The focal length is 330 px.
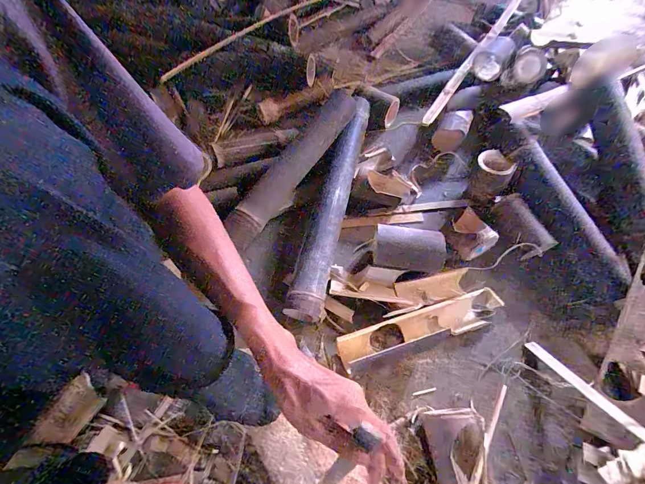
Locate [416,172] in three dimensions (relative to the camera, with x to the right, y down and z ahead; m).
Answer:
(0.227, -0.167, 0.788)

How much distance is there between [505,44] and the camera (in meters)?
0.833

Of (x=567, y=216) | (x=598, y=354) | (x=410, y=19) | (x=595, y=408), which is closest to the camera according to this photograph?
(x=595, y=408)

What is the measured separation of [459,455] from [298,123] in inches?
30.34

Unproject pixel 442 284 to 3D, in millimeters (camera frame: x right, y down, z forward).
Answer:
(232, 82, 629)

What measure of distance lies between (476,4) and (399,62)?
21.33 inches

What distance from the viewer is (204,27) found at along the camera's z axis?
719 mm

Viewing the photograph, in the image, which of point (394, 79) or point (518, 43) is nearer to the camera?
point (518, 43)

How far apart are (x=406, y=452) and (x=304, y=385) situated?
0.972ft

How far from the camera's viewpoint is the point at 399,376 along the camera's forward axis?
0.561 metres

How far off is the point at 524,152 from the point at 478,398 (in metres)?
0.489

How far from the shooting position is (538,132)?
0.747 m

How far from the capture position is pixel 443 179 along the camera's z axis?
77.1 centimetres

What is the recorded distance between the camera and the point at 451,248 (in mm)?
642

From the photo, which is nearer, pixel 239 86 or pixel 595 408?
pixel 595 408

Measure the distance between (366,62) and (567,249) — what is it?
0.797 meters

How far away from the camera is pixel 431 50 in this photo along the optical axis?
102.8cm

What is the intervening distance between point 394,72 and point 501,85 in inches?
12.27

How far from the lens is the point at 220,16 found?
0.705 meters

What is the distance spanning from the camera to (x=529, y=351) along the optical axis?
581 mm

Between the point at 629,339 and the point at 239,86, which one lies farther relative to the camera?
the point at 239,86

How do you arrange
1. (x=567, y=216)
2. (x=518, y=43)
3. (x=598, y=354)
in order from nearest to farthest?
(x=598, y=354)
(x=567, y=216)
(x=518, y=43)

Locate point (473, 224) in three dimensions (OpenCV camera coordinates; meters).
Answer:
(0.303, -0.036, 0.653)
